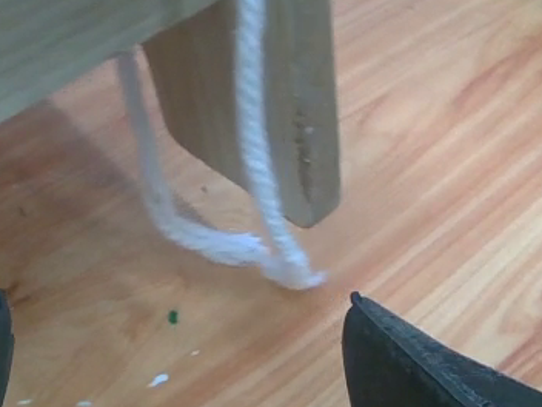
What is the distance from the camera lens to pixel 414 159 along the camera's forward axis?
0.29 metres

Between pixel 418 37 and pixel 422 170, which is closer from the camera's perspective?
pixel 422 170

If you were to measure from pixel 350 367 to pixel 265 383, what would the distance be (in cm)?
8.0

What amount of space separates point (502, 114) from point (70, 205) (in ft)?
0.63

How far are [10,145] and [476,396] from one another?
0.866 feet

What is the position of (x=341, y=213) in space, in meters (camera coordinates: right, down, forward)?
(0.027, 0.004, 0.270)

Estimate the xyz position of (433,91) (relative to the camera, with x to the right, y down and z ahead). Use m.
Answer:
(0.073, -0.051, 0.318)

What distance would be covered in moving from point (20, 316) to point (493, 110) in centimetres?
21.8

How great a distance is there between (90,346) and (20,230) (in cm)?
6.8

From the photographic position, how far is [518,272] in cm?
24.8

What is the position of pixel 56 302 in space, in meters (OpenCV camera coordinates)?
(-0.081, 0.038, 0.243)

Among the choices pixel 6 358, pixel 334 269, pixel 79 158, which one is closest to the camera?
pixel 6 358

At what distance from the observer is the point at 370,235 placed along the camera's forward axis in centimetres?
26.2

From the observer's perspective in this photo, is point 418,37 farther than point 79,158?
Yes

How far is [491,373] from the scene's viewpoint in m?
0.11

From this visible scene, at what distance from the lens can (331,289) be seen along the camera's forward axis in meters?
0.24

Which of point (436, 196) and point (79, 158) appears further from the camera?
point (79, 158)

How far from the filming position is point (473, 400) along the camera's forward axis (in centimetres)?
9.3

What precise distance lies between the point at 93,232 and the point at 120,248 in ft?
0.05

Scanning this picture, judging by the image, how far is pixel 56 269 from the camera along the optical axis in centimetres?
25.4

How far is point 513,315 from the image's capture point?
0.775 ft

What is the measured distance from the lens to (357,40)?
0.35 metres

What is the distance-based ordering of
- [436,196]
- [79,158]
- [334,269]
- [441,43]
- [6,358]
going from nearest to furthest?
[6,358] < [334,269] < [436,196] < [79,158] < [441,43]
